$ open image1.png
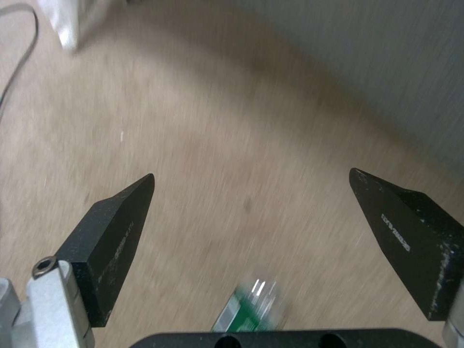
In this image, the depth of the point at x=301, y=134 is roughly 0.41 m.
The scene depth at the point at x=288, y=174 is 0.39 m.
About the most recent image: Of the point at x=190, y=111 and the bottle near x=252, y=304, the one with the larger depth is the point at x=190, y=111.
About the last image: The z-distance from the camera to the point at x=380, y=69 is 0.33 m.
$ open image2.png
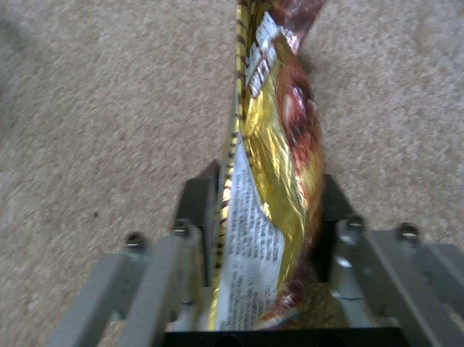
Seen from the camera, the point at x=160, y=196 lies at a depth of 0.13 m.
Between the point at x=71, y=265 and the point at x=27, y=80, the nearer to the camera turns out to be the point at x=71, y=265.
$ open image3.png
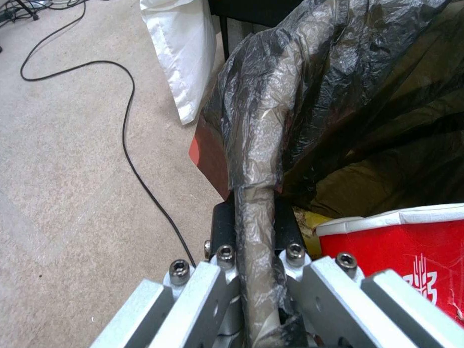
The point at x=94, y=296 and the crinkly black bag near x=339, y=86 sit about 0.57 m from each other.
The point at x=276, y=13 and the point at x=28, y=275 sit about 0.77 m from each other.
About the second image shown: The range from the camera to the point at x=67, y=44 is 0.16 m.
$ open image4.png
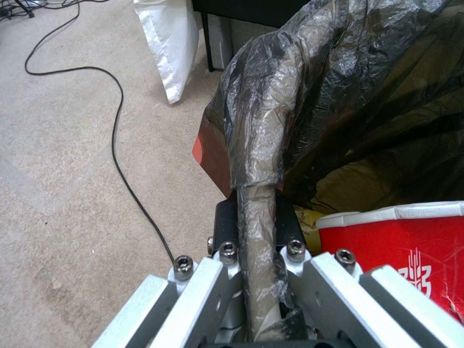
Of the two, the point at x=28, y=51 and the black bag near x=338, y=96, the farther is the point at x=28, y=51.
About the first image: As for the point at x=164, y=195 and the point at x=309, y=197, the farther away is the point at x=164, y=195.
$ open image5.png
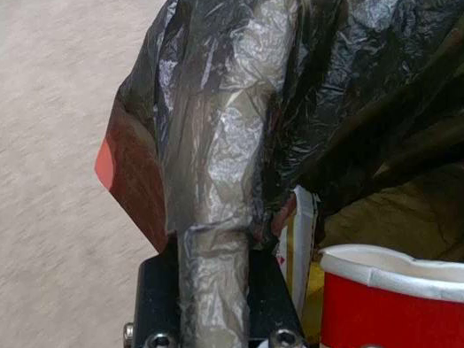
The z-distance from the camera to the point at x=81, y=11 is 0.89 m.
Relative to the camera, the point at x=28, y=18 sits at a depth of 0.87 m.
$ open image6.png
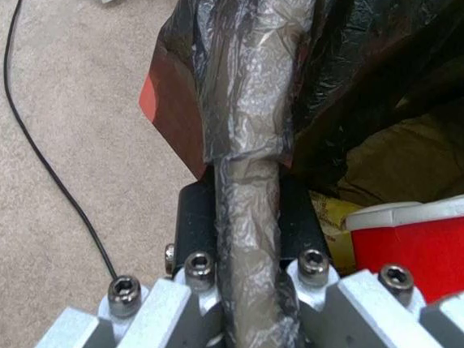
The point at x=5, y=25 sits 0.80 m from the camera.
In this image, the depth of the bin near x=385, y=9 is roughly 0.15 m.
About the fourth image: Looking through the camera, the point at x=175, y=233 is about 0.59 m away.
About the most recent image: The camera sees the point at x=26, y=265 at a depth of 0.54 m.
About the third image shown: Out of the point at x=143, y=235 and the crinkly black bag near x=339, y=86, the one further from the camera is the point at x=143, y=235.
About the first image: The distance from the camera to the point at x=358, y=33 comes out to 0.33 m.
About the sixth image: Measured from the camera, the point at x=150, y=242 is 0.56 m away.
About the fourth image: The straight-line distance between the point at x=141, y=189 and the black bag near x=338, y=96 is 0.62 m.
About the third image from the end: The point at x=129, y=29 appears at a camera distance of 1.25 m.
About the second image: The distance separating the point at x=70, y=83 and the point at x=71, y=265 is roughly 0.09 m.
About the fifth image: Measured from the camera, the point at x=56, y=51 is 0.83 m away.
